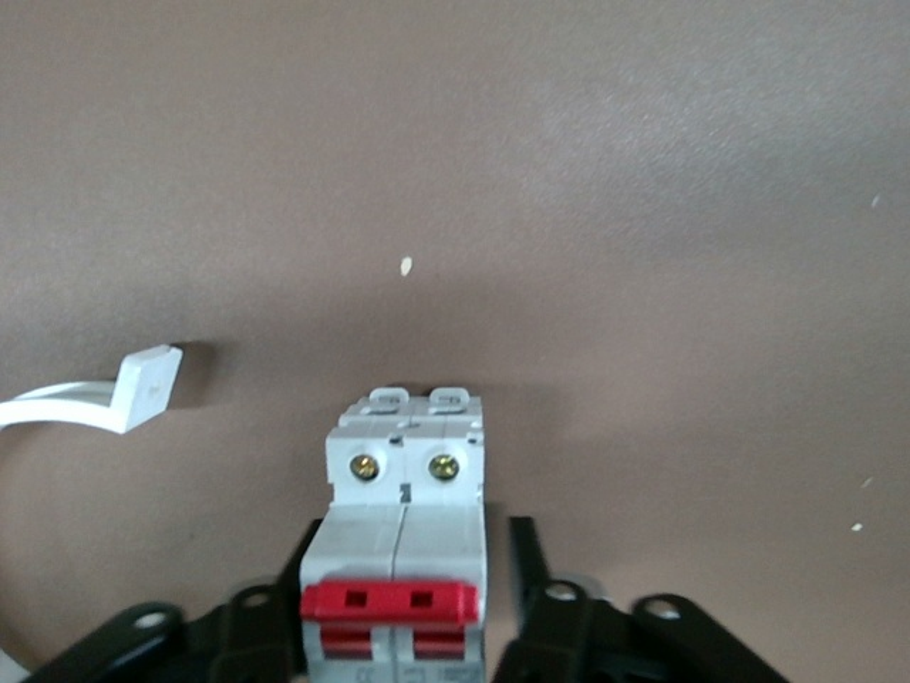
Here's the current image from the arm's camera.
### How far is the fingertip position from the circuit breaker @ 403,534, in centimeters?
About 5.6 cm straight-line.

